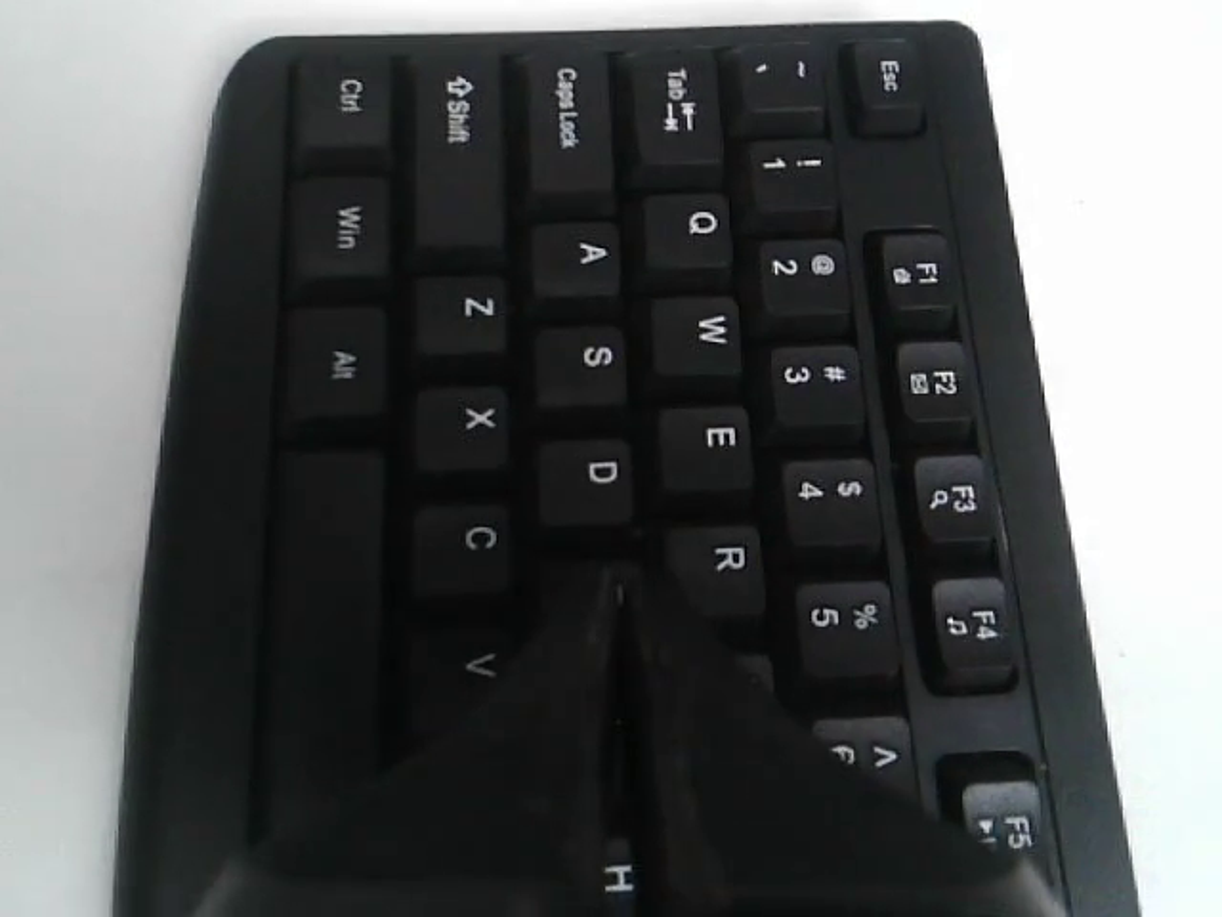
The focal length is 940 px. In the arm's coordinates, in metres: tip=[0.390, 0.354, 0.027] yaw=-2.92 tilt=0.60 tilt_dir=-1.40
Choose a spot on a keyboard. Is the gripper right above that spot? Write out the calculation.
Keyboard: pixel (663, 300)
Spot straight below the gripper: (612, 679)
Error right in the image ≈ 0.007 m
Error up in the image ≈ 0.059 m
Image right, in the arm's axes = (cos(yaw), sin(yaw)) = (cos(-2.92), sin(-2.92)) = (-0.976, -0.220)
Image up, in the arm's axes = (-sin(yaw), cos(yaw)) = (0.220, -0.976)
Move = error right × image right + error up × image up = 0.007 × (-0.976, -0.220) + 0.059 × (0.220, -0.976) = (0.006, -0.059) m
New position = tip + move = (0.390, 0.354) + (0.006, -0.059) = (0.396, 0.295) m
Distance to move = √(0.006² + (-0.059)²) = 0.059 m
Lined up (within 0.02 m)? 0.059 ≥ 0.02, so no
